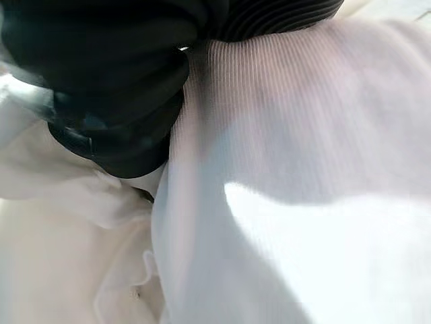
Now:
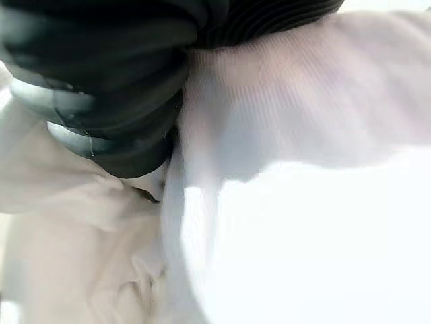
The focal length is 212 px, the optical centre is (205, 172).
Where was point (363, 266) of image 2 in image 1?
out of view
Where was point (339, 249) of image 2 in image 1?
out of view
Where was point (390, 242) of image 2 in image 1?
out of view
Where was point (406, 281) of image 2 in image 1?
out of view
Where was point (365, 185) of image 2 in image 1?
out of view
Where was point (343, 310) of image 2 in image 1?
out of view
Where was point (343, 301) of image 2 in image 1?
out of view
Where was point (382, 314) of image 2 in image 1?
out of view
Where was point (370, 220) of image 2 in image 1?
out of view
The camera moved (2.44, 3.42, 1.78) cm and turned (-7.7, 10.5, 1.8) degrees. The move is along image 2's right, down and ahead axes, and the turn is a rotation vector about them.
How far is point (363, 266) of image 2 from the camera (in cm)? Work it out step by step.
In image 1: out of view, so can't triangulate
Estimated depth: about 6.6 cm
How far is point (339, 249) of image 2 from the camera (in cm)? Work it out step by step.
In image 1: out of view, so can't triangulate
Estimated depth: about 6.8 cm
